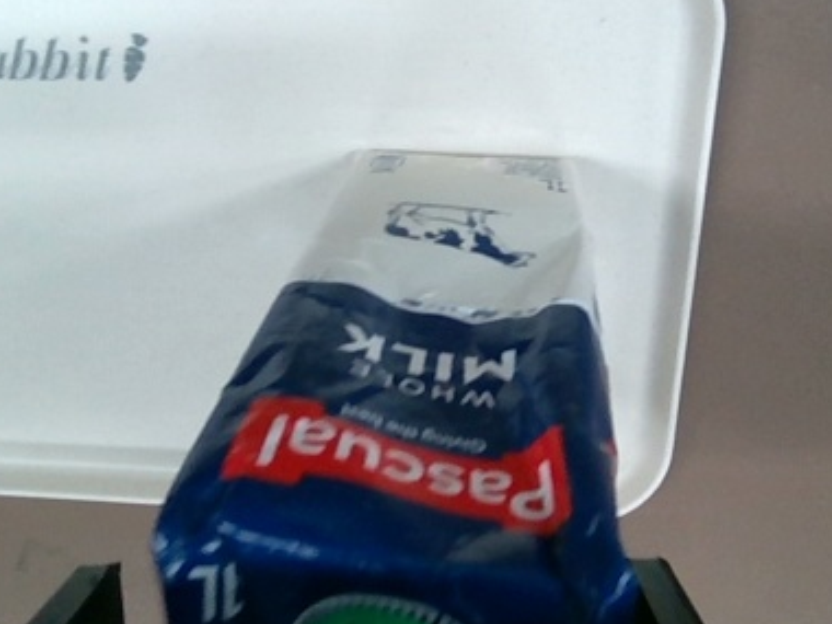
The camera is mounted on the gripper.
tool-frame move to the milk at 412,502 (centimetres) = 0.8 to the right, 2.8 up, 3.4 back
